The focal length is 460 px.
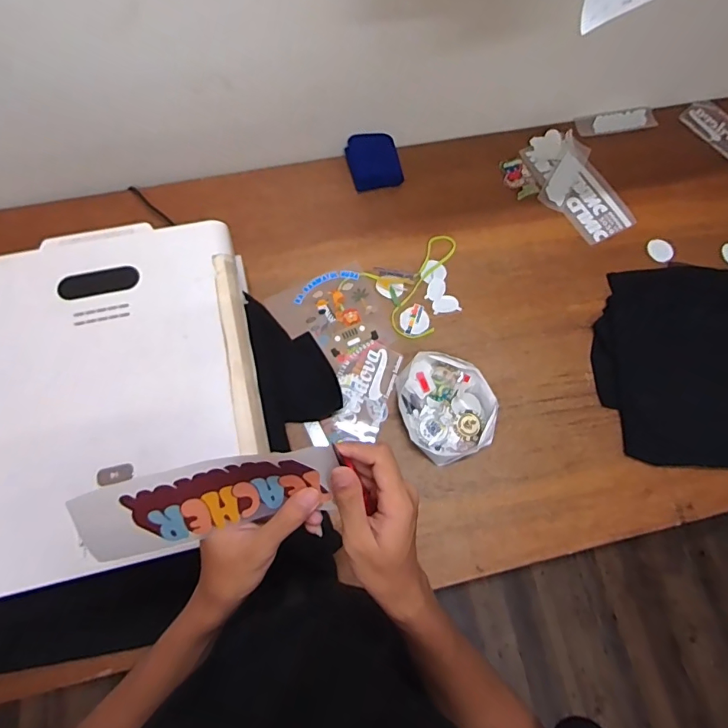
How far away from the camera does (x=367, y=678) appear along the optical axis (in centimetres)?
41.3

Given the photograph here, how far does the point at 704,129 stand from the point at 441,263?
77.1 centimetres

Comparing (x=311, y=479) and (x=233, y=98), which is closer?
(x=311, y=479)

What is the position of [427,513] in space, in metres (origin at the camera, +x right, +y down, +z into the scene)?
(0.112, 0.264, 0.821)

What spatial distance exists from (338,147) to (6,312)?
28.21 inches

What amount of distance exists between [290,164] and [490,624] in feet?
4.876

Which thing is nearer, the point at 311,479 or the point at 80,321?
the point at 311,479

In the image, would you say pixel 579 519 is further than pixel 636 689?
No

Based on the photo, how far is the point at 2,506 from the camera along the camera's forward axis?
0.633 m

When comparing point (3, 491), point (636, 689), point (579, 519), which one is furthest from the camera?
point (636, 689)

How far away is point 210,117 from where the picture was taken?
92.4 centimetres

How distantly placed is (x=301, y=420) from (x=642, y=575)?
4.547 ft

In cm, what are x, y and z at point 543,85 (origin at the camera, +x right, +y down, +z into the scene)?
(39.5, -61.2, 102.3)

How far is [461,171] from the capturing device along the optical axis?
41.46 inches

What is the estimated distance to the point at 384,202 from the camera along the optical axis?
1.021 metres

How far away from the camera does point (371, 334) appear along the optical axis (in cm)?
91.2

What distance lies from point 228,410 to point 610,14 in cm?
67.1

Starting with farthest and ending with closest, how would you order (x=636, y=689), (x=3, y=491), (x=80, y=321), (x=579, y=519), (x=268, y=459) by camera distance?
1. (x=636, y=689)
2. (x=579, y=519)
3. (x=80, y=321)
4. (x=3, y=491)
5. (x=268, y=459)

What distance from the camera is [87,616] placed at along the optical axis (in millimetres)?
718

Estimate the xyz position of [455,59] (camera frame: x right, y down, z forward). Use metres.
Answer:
(0.184, -0.611, 0.931)

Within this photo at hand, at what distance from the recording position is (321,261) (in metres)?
0.961

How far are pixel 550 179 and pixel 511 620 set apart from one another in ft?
4.308

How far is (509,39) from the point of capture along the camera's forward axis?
915 millimetres
